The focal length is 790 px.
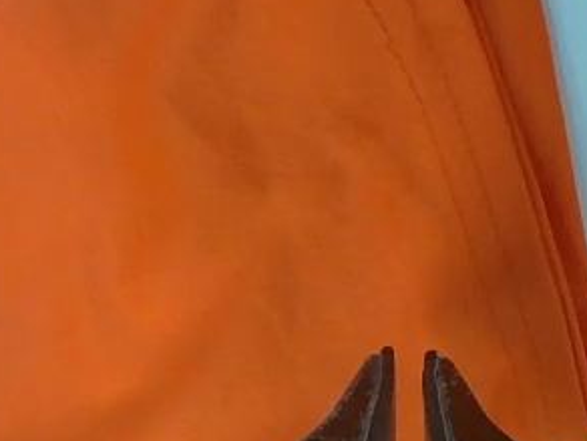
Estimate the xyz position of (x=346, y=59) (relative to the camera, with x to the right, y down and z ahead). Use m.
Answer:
(0.011, -0.033, 0.165)

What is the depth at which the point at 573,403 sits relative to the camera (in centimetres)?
16.2

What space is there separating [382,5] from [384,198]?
0.040 metres

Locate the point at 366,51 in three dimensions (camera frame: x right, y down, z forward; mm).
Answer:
(15, -35, 164)

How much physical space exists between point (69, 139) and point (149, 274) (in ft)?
0.118

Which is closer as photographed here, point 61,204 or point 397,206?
point 397,206

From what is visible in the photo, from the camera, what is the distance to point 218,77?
0.572 feet

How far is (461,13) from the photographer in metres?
0.154

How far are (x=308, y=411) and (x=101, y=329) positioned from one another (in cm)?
5.6

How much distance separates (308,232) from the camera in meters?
0.176

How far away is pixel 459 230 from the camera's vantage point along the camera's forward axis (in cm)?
16.4

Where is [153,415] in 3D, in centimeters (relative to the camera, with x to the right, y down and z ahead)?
(-3.4, 4.8, 19.9)

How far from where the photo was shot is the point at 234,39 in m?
0.172

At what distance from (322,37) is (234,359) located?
7.6cm

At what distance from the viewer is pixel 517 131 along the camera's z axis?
155mm

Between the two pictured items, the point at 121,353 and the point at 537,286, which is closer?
the point at 537,286

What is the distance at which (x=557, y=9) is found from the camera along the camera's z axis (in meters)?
0.151

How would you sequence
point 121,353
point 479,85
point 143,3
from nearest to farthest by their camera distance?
point 479,85
point 143,3
point 121,353

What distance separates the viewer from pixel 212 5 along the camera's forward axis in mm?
171

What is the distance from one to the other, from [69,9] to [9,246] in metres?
0.060

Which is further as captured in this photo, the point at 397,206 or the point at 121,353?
the point at 121,353

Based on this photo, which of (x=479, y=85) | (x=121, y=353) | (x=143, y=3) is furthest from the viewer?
(x=121, y=353)

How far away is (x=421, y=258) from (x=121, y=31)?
0.082 metres
